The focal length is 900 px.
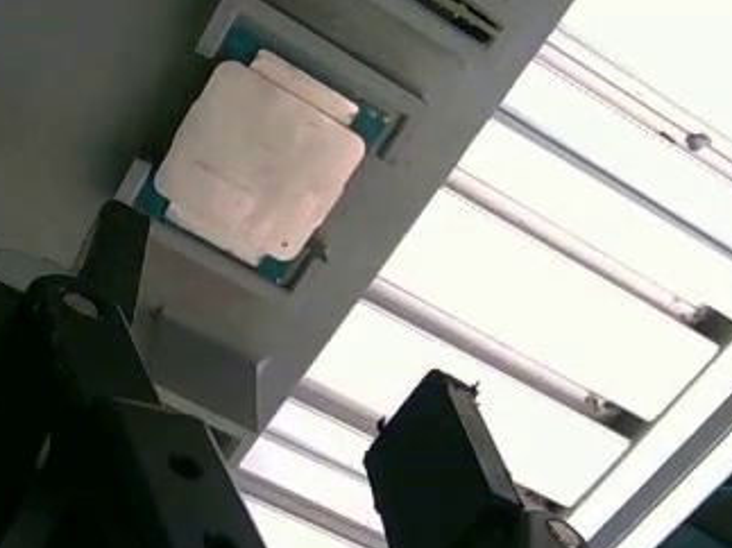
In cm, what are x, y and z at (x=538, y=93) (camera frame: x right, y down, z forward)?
(4.4, -4.7, 25.2)

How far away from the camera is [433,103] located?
0.791 feet

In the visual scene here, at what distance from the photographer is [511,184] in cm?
26.1

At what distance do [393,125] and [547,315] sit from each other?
3.26 inches

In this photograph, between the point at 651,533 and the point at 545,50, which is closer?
the point at 545,50

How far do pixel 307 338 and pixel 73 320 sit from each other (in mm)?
163

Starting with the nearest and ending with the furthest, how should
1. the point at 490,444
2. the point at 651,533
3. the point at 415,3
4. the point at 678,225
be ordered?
the point at 490,444, the point at 415,3, the point at 678,225, the point at 651,533

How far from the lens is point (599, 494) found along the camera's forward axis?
1.012 feet

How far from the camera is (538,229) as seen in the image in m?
0.27

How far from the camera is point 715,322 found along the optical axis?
0.29 metres

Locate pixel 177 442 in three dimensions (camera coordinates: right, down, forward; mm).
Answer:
(-18, 17, 86)

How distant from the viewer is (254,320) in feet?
0.85

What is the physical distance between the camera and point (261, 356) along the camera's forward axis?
265 mm

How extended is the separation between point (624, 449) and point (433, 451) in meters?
0.18

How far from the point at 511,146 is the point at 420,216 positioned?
0.03 m

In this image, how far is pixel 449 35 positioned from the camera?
8.32 inches

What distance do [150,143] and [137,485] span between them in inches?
6.75

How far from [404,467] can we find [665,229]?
15.6cm

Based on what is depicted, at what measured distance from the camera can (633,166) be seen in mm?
264

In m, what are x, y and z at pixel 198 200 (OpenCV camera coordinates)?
(-0.043, -0.019, 0.228)

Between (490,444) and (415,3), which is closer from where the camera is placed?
(490,444)

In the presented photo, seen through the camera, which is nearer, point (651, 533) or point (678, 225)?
point (678, 225)

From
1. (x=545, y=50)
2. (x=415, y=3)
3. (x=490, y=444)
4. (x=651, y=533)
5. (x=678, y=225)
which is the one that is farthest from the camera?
(x=651, y=533)
